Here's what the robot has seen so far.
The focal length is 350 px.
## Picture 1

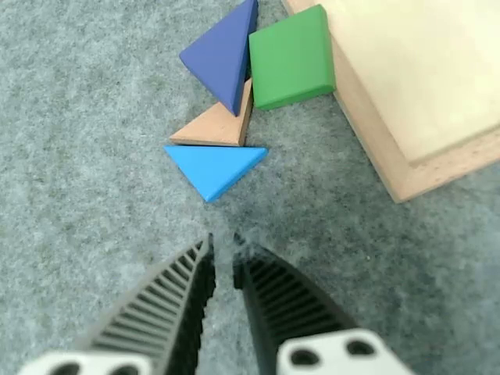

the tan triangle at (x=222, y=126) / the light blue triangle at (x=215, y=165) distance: 1.9 cm.
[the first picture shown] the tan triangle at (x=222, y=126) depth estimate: 16.0 cm.
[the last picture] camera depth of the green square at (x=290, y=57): 15.1 cm.
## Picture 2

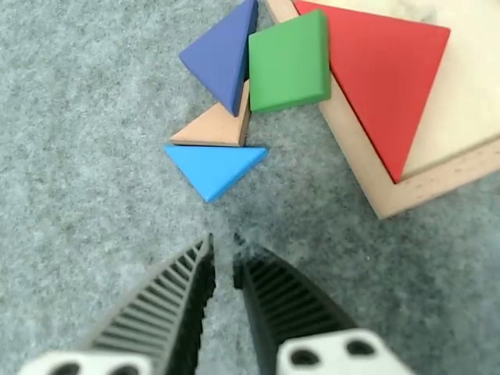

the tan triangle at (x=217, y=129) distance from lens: 16.1 cm.
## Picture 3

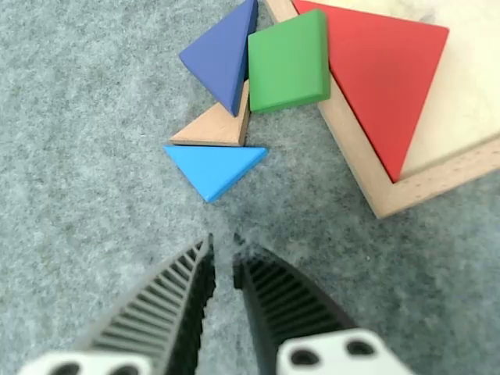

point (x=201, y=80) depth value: 16.6 cm.
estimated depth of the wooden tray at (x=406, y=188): 13.7 cm.
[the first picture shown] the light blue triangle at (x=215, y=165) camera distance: 15.7 cm.
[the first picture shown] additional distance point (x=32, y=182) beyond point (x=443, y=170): 5.5 cm.
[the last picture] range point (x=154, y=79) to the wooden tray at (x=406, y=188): 13.5 cm.
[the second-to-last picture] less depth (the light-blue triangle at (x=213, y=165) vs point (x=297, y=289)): Point (x=297, y=289).
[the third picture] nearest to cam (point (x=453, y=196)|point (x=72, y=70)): Point (x=453, y=196).
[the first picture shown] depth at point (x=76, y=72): 20.1 cm.
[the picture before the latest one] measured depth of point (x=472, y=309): 12.9 cm.
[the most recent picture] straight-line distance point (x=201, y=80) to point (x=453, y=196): 11.9 cm.
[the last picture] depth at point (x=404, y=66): 14.6 cm.
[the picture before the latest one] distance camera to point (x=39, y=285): 17.5 cm.
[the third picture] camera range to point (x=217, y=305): 15.2 cm.
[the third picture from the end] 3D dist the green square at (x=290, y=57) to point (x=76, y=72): 12.6 cm.
